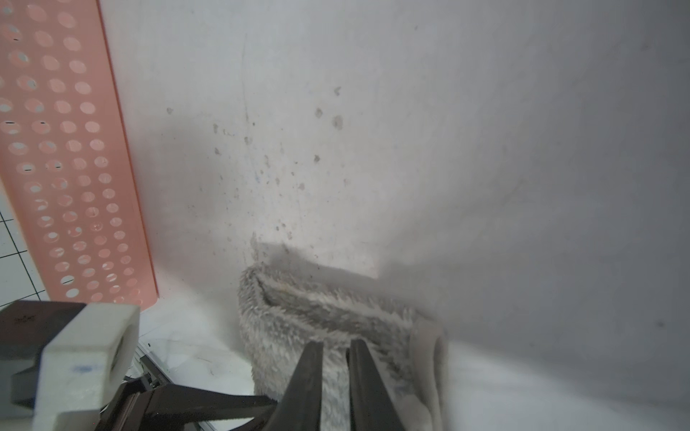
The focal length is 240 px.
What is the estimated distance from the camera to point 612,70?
5.6 centimetres

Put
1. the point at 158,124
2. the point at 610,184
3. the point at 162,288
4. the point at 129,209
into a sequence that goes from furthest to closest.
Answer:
the point at 162,288 > the point at 129,209 > the point at 158,124 > the point at 610,184

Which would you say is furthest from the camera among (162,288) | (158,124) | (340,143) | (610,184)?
(162,288)

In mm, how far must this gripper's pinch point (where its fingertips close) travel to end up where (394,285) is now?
34

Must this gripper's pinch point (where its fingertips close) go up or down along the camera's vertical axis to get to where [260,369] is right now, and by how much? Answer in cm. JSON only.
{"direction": "down", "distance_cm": 3.6}

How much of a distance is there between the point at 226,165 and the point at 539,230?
155 millimetres

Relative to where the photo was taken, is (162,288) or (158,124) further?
(162,288)

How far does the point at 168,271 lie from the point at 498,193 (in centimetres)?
30.8

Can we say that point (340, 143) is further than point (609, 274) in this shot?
Yes

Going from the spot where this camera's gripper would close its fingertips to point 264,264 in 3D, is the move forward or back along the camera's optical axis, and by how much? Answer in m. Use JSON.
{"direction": "forward", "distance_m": 0.059}

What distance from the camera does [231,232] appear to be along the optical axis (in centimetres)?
16.8

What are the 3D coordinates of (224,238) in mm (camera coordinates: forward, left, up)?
(176, 81, -16)

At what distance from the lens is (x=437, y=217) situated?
8.7 centimetres

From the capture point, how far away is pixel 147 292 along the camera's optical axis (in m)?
0.295

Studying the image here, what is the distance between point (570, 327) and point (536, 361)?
0.055 ft

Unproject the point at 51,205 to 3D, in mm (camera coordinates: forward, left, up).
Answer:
(209, 247, 8)

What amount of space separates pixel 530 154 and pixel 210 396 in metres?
0.195

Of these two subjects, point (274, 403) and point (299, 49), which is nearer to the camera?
point (299, 49)

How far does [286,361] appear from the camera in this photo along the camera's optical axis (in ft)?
0.410

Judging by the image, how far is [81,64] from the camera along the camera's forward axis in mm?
196

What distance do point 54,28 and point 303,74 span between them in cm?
22.1

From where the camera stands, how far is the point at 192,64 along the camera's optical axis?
5.69 inches

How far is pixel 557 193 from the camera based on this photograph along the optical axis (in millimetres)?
67

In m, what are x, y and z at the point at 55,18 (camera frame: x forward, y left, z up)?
(0.177, 0.206, 0.135)

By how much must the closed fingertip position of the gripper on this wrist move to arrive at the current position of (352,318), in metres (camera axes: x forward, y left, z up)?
(0.017, -0.007, 0.006)

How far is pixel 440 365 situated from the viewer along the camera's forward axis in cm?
10.0

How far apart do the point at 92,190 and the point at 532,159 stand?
12.84 inches
